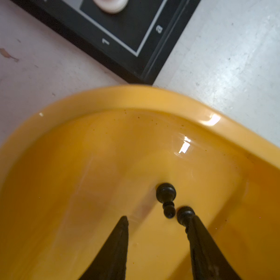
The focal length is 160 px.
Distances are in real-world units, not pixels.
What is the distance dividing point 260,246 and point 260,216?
2.0cm

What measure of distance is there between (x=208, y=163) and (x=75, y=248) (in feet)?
0.436

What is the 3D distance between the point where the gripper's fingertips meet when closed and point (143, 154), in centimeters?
4.6

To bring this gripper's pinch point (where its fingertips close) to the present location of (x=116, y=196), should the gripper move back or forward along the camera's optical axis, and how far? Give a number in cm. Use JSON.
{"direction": "forward", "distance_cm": 3.3}

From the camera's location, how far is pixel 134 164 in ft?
0.385

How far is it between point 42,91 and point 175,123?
8.8cm

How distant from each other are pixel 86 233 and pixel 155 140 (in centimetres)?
9.7

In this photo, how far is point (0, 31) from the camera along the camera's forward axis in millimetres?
96

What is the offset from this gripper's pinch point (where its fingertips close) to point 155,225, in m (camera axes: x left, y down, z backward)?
(-0.004, 0.021, -0.043)

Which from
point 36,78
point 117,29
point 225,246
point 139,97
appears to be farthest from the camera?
point 225,246

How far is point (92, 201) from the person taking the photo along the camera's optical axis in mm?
129

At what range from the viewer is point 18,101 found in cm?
10.9

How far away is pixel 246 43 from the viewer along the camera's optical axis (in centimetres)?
9.3

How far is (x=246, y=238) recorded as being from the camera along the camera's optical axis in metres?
0.117

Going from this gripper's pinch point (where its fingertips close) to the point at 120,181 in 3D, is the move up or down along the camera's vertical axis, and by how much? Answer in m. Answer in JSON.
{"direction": "up", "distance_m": 0.020}

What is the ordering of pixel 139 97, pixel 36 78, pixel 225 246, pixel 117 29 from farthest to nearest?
pixel 225 246 → pixel 36 78 → pixel 117 29 → pixel 139 97

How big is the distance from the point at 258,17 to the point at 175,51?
55 mm

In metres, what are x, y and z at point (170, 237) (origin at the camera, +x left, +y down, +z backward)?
(-0.029, 0.083, -0.142)

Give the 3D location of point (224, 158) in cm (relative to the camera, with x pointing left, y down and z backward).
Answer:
(-6.5, 1.3, -11.4)

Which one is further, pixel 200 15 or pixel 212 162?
pixel 212 162

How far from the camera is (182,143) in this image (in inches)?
4.39

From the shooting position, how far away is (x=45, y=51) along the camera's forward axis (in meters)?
0.099

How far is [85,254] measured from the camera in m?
0.149

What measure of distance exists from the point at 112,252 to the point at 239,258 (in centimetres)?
11.2

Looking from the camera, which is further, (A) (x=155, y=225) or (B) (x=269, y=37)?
(A) (x=155, y=225)

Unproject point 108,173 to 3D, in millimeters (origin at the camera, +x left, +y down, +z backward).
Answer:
(23, 23, -120)

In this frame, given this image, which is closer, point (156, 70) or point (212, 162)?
point (156, 70)
